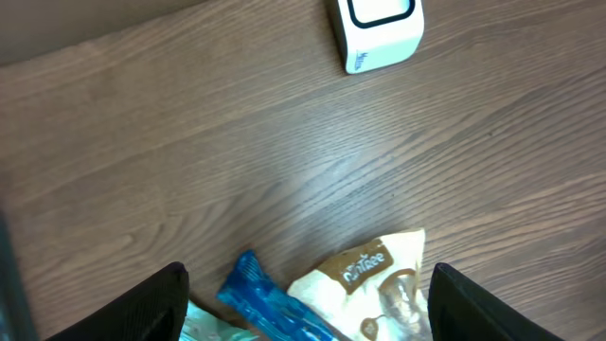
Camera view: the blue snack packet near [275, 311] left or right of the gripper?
Left, that's it.
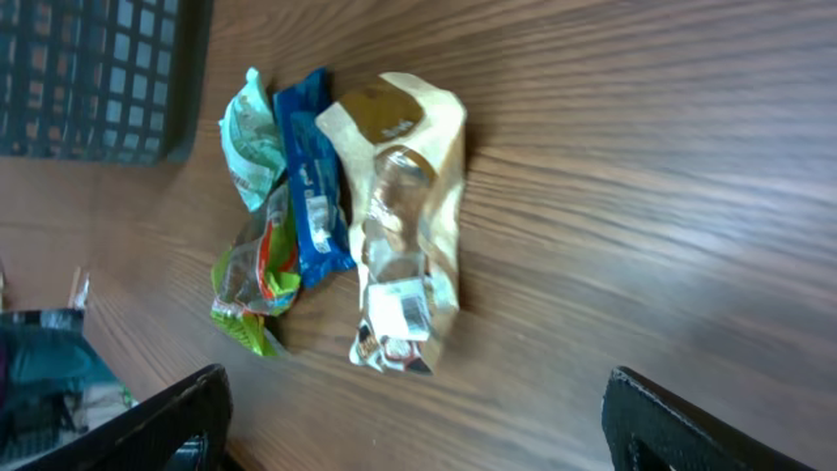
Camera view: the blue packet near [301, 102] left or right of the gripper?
Left, that's it.
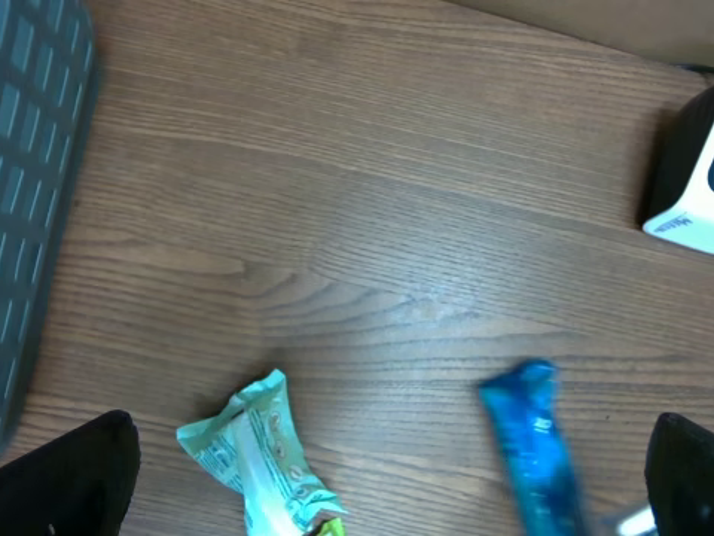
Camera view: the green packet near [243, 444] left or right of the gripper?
Left, that's it.
